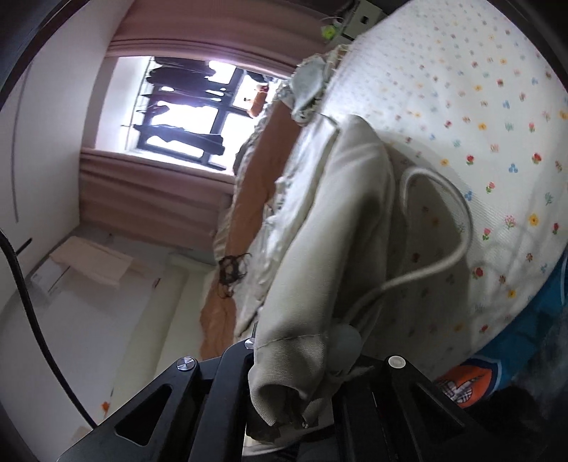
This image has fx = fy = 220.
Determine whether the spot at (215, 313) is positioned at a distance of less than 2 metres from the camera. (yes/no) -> yes
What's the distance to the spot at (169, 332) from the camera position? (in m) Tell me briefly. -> I'd estimate 1.39 metres.
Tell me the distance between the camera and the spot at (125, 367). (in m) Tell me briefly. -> It's roughly 1.01 metres from the lens.
